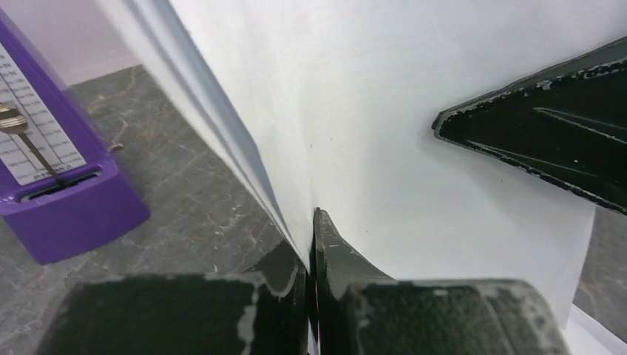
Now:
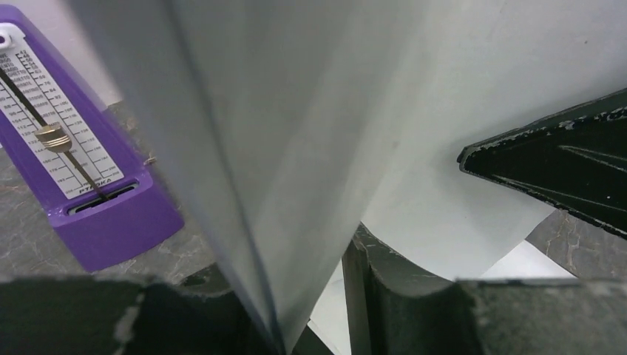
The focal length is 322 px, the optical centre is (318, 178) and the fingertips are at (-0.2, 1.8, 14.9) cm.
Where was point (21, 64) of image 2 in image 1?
out of view
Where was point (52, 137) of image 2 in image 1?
[6, 116]
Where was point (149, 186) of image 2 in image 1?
[114, 173]
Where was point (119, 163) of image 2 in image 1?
[81, 149]
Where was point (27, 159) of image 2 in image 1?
out of view
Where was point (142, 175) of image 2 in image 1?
[106, 162]
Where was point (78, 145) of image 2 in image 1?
[35, 127]
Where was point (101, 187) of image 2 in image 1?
[60, 173]
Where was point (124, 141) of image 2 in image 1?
[87, 125]
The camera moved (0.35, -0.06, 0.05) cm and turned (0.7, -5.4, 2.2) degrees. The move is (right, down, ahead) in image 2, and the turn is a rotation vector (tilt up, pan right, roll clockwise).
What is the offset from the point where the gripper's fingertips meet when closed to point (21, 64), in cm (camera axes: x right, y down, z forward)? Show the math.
Match in image 1: out of view, so can't triangulate
Depth by eye ≈ 19.3 cm
Right of the camera ≈ -18.0 cm
Down from the camera ≈ -6.9 cm
Offset = (right, down, depth) − fingertips = (-18.0, -6.9, 19.3) − (-0.2, 1.8, 14.9) = (-17.8, -8.7, 4.4) cm
Between the fingers? no
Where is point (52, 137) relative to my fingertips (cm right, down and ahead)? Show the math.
Match in image 1: (6, 116)
Lens distortion: small
With the camera's turn undone = (6, 116) rotated by (-0.7, 5.4, -2.2) degrees = (59, 135)
Disparity in x = 59 − 52 = 7 px, too small to triangulate
Depth by eye ≈ 21.7 cm
Right of the camera ≈ -18.2 cm
Down from the camera ≈ -2.9 cm
Offset = (right, down, depth) − fingertips = (-18.2, -2.9, 21.7) − (-0.2, 1.8, 14.9) = (-18.0, -4.7, 6.8) cm
Between the fingers? no
